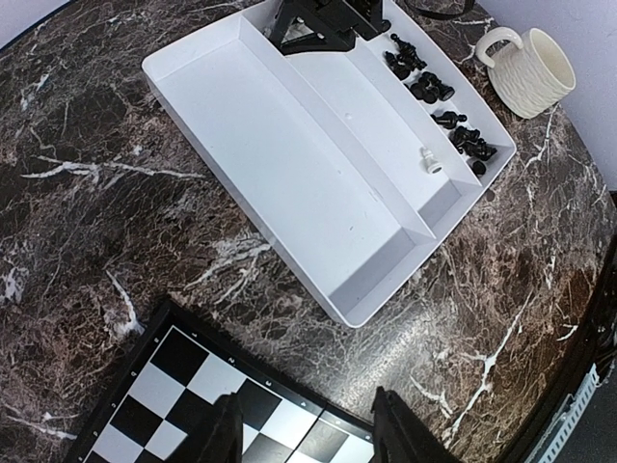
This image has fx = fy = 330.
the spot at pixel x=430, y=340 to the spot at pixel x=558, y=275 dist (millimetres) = 221
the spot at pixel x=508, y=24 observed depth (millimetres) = 433
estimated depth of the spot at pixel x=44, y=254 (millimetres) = 212
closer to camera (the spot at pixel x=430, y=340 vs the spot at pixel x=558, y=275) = spot at pixel x=430, y=340
